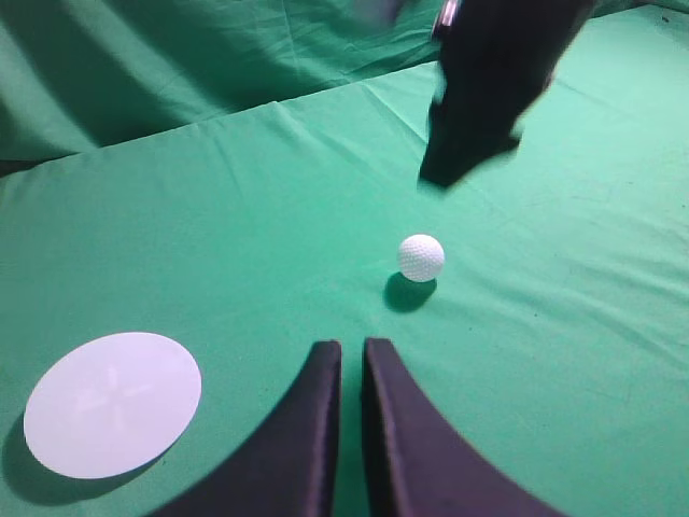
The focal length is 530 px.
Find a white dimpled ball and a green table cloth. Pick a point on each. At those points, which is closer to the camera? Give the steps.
White dimpled ball: at (422, 255), depth ≈ 43.0 cm
Green table cloth: at (238, 236), depth ≈ 52.7 cm
Compare the depths: 43.0 < 52.7
Closer: white dimpled ball
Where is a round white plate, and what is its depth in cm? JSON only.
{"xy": [118, 399], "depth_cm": 38.6}
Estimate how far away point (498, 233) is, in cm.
49.3
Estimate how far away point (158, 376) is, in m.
0.40
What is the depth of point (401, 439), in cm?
7.8
